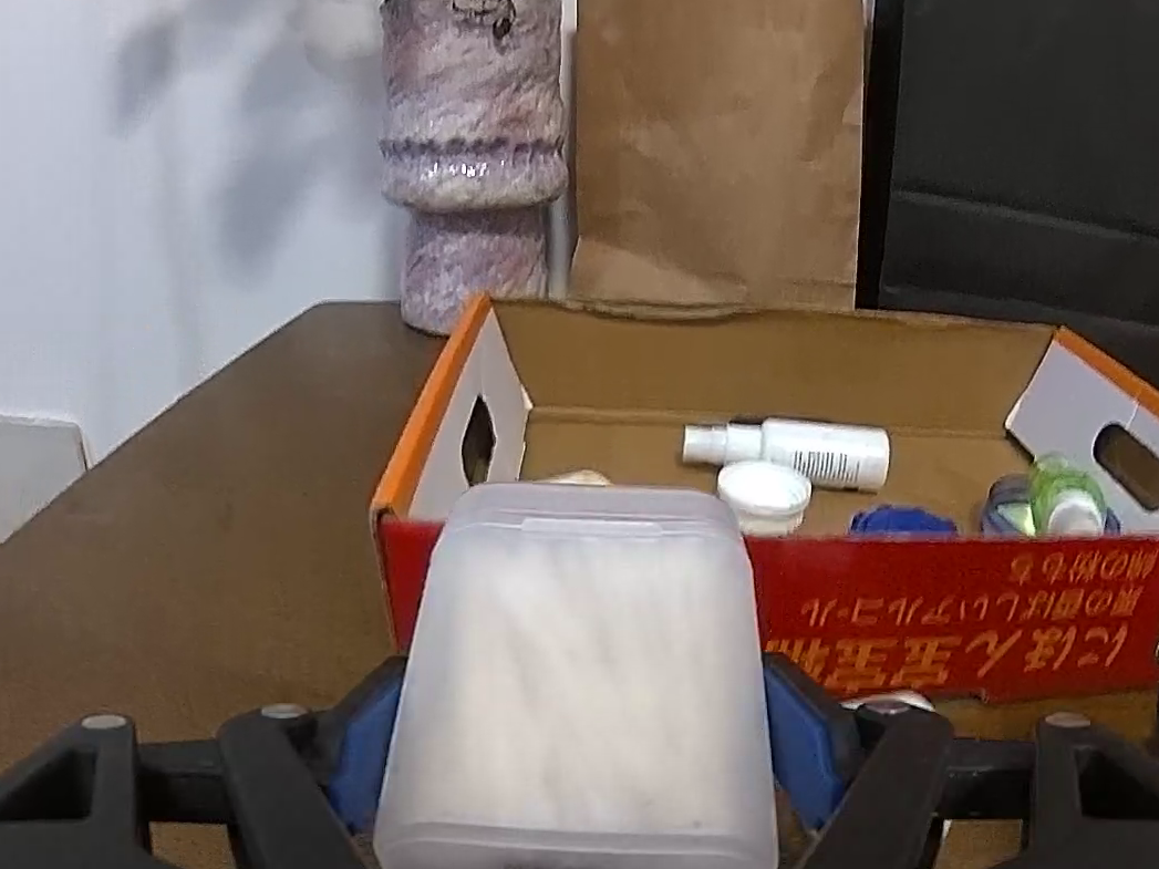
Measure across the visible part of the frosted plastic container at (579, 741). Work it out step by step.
Real size ≈ 5.7 cm
Edges: (401, 697), (763, 695)
Apparent size = √((763 − 401)² + (697 − 695)²) = 362 px
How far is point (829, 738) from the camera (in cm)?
10.6
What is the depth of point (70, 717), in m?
0.231
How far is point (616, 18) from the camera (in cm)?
53.2
